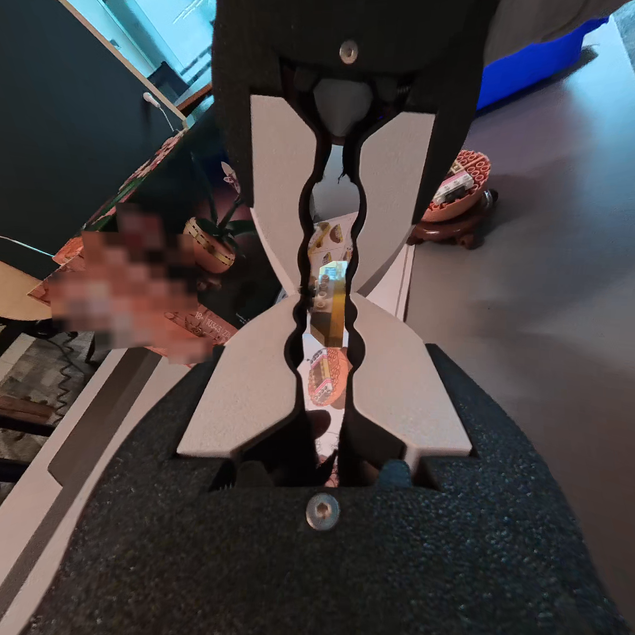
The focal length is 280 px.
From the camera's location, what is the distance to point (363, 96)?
0.381ft

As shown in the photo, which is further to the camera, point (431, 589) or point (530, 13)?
point (530, 13)

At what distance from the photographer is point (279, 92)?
10.2 cm

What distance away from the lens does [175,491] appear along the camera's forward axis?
0.188 feet

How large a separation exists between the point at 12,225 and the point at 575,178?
53.4 cm

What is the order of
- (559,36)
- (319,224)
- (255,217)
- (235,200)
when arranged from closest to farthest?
1. (255,217)
2. (559,36)
3. (235,200)
4. (319,224)

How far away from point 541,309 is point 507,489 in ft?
0.669

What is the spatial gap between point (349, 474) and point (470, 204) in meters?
0.243

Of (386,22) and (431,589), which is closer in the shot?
(431,589)

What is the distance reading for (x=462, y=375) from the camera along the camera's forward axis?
0.081m

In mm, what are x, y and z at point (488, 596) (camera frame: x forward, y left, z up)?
(40, -25, -40)

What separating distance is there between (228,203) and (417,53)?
0.265 meters

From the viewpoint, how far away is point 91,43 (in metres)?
0.343

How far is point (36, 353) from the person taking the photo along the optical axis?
3.063 meters

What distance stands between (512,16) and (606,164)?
0.657 feet

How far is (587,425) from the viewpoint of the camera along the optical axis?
161mm

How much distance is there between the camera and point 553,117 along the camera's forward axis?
11.94 inches

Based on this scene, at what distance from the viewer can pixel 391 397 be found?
75 millimetres

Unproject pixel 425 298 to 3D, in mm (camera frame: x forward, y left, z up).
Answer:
(263, -102, 18)

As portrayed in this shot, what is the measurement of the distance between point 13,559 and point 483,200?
0.682 metres

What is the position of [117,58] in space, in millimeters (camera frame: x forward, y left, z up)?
(361, 252, 329)

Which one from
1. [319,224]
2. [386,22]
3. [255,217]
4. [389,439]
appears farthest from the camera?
[319,224]

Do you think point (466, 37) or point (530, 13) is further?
point (530, 13)
